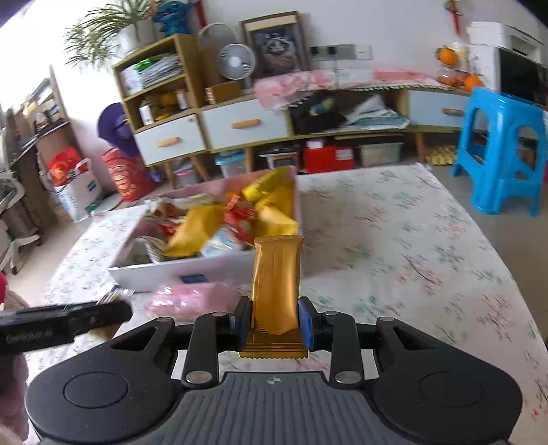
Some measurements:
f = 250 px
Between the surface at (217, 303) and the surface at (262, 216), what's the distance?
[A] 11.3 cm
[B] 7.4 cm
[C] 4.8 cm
A
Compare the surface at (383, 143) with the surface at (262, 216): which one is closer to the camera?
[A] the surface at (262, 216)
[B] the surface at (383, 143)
A
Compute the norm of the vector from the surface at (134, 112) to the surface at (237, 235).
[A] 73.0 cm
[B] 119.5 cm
B
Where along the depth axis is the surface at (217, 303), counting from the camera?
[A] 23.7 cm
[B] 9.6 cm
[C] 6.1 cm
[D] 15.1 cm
A
